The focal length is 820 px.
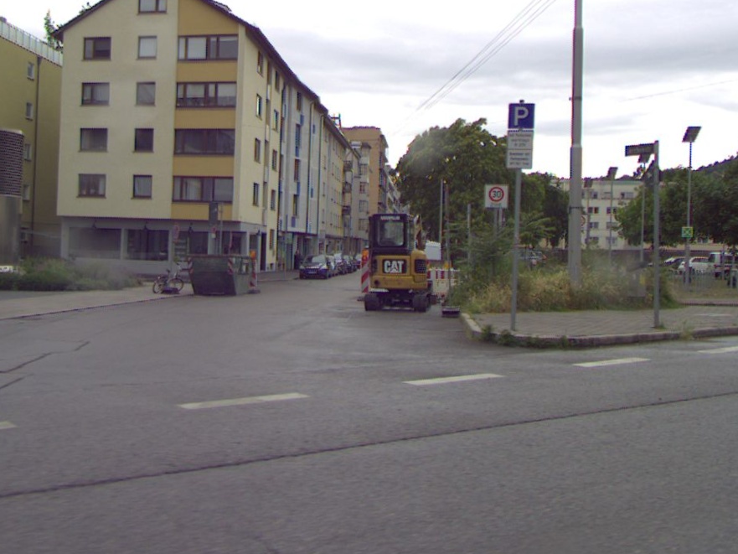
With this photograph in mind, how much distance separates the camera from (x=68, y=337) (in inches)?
466

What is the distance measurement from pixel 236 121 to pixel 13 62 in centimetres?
1744

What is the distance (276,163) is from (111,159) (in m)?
16.4

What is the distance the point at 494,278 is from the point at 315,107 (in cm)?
5534

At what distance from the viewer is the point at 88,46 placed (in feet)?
172

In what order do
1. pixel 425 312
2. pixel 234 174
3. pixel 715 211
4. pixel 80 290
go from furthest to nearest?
pixel 234 174 → pixel 715 211 → pixel 80 290 → pixel 425 312

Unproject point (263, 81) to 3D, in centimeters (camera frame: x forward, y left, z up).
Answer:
(5543, 720, 1283)

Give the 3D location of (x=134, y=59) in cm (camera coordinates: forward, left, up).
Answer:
(4837, 1427, 1276)

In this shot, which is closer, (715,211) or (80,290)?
(80,290)

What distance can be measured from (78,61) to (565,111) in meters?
36.2

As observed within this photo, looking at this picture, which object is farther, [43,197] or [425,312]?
[43,197]

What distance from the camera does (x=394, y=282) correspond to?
22.7 m

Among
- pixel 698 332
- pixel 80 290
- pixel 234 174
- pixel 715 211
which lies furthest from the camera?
pixel 234 174

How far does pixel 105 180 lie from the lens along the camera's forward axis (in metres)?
48.8

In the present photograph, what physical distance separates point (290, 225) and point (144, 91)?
2209cm

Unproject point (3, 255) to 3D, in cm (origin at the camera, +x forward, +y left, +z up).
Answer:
(2920, 1367, 72)

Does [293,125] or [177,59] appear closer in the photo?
[177,59]

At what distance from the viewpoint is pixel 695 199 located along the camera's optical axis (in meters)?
45.2

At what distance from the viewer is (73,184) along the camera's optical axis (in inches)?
1927

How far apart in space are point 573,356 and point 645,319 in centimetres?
470

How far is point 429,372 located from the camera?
9.68 metres

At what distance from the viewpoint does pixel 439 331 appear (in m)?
14.0

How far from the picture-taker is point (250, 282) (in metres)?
32.8
